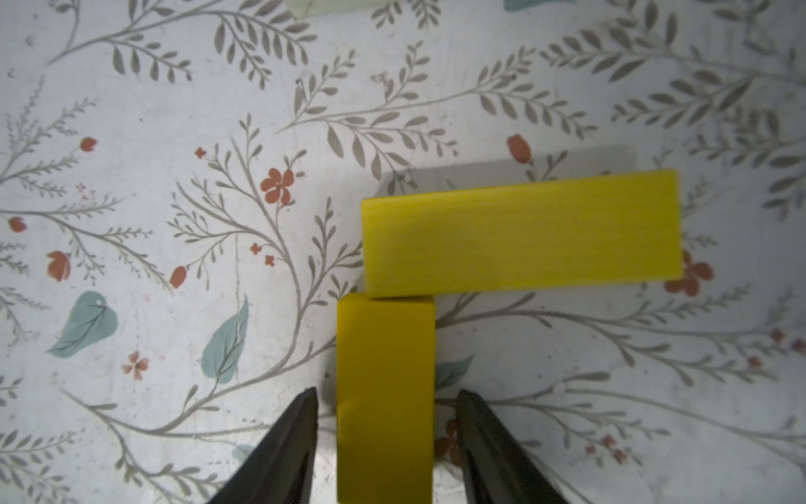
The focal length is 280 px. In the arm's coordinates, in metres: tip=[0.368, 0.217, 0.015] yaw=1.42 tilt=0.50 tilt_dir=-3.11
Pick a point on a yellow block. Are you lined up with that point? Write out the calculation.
Yellow block: at (385, 350)
Where the gripper would land: (392, 408)
Error right in the picture ≈ -0.001 m
Error up in the picture ≈ 0.021 m
Picture right, in the arm's axes = (cos(yaw), sin(yaw)) = (cos(1.42), sin(1.42)) = (0.150, 0.989)
Picture up, in the arm's axes = (-sin(yaw), cos(yaw)) = (-0.989, 0.150)
Move = error right × picture right + error up × picture up = -0.001 × (0.150, 0.989) + 0.021 × (-0.989, 0.150) = (-0.021, 0.002) m
Goal = tip + move = (0.368, 0.217) + (-0.021, 0.002) = (0.347, 0.219) m
Distance to move = √((-0.021)² + 0.002²) = 0.021 m
Lined up (within 0.02 m)? 0.021 ≥ 0.02, so no
